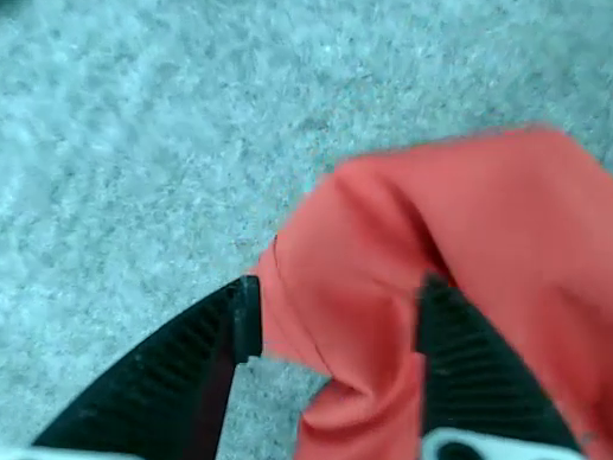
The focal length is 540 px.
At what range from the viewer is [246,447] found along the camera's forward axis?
19.0 centimetres

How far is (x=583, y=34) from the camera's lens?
0.159 m

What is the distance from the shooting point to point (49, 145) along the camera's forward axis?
0.152 m

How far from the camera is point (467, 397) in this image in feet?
0.298

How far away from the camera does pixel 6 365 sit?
17.3 cm

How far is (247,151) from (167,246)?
3.9cm

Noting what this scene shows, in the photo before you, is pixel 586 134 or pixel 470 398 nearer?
pixel 470 398

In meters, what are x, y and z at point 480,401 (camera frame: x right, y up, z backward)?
(0.028, -0.028, -0.090)

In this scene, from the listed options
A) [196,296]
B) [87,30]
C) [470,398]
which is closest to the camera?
[470,398]

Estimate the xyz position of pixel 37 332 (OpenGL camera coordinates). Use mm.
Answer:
(-85, -33, -170)

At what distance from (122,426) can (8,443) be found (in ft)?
0.420

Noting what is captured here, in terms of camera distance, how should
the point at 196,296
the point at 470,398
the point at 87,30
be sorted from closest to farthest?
the point at 470,398 → the point at 87,30 → the point at 196,296

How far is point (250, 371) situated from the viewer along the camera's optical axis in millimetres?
181

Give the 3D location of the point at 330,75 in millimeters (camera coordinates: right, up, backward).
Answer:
(7, 45, -154)

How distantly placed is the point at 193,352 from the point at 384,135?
8.9 cm

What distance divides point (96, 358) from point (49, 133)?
74 mm

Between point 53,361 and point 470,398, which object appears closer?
point 470,398

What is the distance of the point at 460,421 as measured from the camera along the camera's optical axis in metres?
0.086

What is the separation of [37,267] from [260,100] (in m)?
0.085

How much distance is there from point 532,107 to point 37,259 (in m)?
0.157

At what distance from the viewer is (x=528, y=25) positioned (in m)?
0.156

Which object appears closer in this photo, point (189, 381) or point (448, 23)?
point (189, 381)

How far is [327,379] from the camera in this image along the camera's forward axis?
0.184 meters
